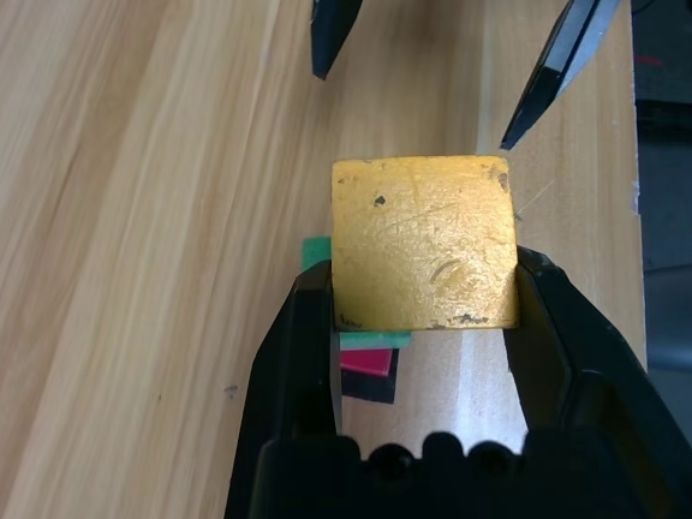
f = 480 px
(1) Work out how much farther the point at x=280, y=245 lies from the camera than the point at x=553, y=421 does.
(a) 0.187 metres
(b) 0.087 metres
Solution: (a)
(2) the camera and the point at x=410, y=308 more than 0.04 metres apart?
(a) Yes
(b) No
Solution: (a)
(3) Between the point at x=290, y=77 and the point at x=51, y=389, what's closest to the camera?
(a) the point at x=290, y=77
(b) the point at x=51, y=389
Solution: (b)
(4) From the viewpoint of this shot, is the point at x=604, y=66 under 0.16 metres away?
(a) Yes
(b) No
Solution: (b)
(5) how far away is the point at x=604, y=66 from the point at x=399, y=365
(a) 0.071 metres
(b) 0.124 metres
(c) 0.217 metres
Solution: (c)
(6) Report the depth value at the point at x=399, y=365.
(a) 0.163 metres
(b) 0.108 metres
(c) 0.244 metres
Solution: (c)
